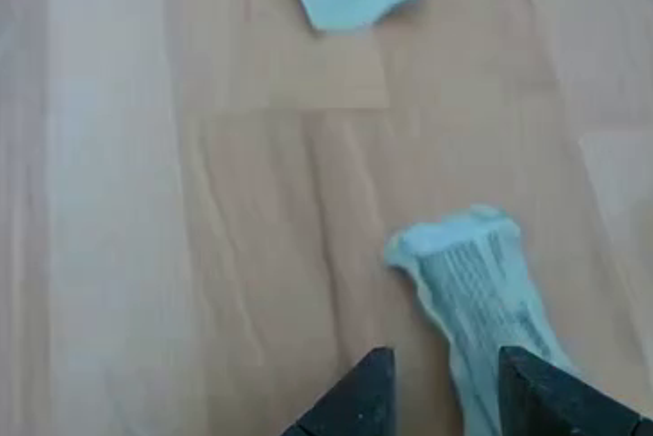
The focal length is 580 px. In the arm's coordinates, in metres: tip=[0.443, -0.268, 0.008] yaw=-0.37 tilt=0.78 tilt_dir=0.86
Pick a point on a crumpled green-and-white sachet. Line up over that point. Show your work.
Crumpled green-and-white sachet: at (478, 323)
Going straight down, the gripper lands at: (435, 369)
Gap right in the picture ~ 0.007 m
Gap up in the picture ~ 0.009 m
Picture right, in the arm's axes = (cos(yaw), sin(yaw)) = (cos(-0.37), sin(-0.37)) = (0.932, -0.362)
Picture up, in the arm's axes = (-sin(yaw), cos(yaw)) = (0.362, 0.932)
Move = gap right * picture right + gap up * picture up = 0.007 * (0.932, -0.362) + 0.009 * (0.362, 0.932) = (0.010, 0.006) m
New position = tip + move = (0.443, -0.268) + (0.010, 0.006) = (0.453, -0.262) m
Distance to move = sqrt(0.010**2 + 0.006**2) = 0.012 m
Lined up already (within 0.02 m)? 0.012 < 0.02, so yes
